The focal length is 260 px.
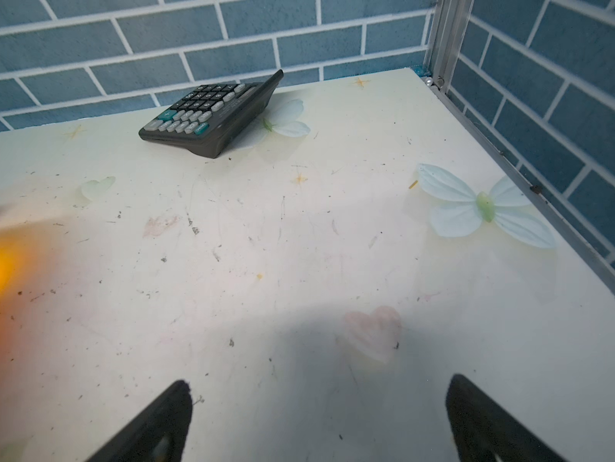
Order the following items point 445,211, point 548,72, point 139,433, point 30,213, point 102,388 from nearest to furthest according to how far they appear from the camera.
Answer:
point 139,433, point 102,388, point 445,211, point 548,72, point 30,213

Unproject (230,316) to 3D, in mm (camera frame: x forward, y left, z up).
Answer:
(173, 51, -54)

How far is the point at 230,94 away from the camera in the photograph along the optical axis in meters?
0.321

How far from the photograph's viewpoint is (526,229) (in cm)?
20.5

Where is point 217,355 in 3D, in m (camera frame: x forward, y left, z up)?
(0.158, 0.055, -0.072)

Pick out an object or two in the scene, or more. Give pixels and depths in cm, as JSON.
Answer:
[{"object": "black calculator", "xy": [211, 116], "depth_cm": 29.7}]

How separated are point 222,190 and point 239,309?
4.78 inches

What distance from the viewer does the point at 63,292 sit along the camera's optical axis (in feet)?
0.643

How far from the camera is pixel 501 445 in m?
0.063

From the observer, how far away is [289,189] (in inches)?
9.63

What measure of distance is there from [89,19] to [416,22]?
398mm

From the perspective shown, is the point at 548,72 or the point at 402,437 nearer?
the point at 402,437

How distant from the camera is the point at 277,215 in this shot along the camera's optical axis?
22.6 cm

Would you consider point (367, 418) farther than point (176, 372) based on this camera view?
No

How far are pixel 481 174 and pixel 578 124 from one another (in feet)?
0.257

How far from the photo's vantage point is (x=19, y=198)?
0.915 feet

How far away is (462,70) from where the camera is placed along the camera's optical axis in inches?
13.56

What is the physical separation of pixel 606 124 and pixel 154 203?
1.268 ft
